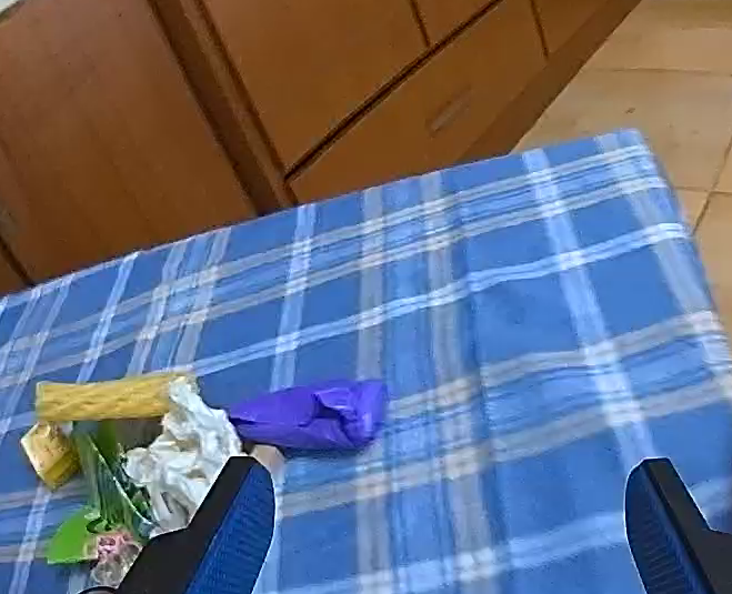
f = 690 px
**Question:** Can you estimate how far point column 694, row 185 is from point column 276, row 450? Answer in centimetres. Just the number.
**Answer:** 115.6

**Question:** Tell me how far into the scene point column 192, row 358 sits, measured from the camera. Answer in centimetres. Just the number.
**Answer:** 38.8

**Question:** Using depth, how far is point column 238, row 97 from point column 192, row 358? Answer in centimetres. Just the number.
**Answer:** 63.1

**Question:** Point column 475, row 505 is how far from point column 728, row 228? Answer in centimetres. Just the number.
**Answer:** 104.6

**Question:** I want to know how far point column 694, row 185 is from the camera. Answer in centimetres. Just the number.
**Answer:** 120.0

